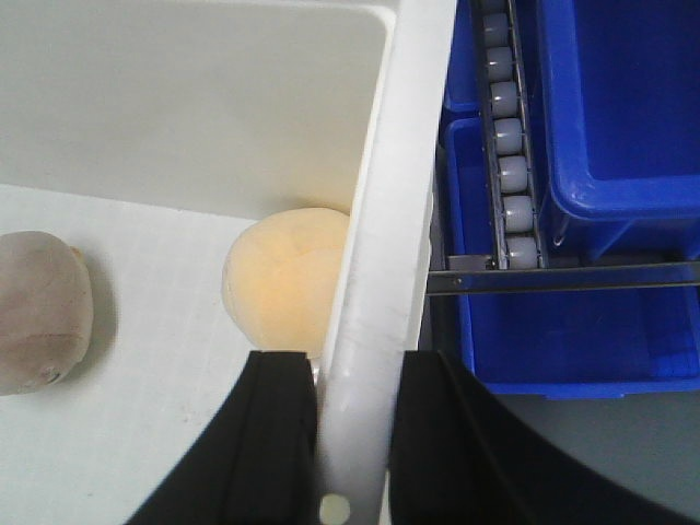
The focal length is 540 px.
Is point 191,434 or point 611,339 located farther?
point 611,339

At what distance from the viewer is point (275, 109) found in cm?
20.0

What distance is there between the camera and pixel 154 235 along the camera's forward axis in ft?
1.13

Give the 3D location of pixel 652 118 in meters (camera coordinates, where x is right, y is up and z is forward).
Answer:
(0.247, 0.103, 0.449)

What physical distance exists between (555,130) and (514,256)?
15.2 centimetres

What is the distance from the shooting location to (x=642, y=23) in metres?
0.46

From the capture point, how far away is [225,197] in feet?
1.01

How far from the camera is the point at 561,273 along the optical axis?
1.421 feet

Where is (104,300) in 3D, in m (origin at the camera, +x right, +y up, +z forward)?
(-0.152, -0.034, 0.337)

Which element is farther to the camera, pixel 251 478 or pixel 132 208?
pixel 132 208

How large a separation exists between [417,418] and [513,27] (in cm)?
46.5

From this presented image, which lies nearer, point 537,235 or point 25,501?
point 25,501

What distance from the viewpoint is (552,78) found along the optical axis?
0.31m

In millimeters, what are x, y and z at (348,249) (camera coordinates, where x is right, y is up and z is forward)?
(0, -1, 130)

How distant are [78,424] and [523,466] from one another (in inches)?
12.77

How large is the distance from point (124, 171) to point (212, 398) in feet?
0.48

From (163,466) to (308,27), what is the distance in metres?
0.29

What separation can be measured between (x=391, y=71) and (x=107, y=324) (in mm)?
265

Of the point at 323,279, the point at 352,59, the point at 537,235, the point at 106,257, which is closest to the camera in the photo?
the point at 352,59

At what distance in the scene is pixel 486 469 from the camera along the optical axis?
74 millimetres

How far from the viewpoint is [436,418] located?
0.09m

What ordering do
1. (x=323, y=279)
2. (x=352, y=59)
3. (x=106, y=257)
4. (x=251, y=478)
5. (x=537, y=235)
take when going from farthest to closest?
(x=537, y=235)
(x=106, y=257)
(x=323, y=279)
(x=352, y=59)
(x=251, y=478)

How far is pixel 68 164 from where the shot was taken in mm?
316
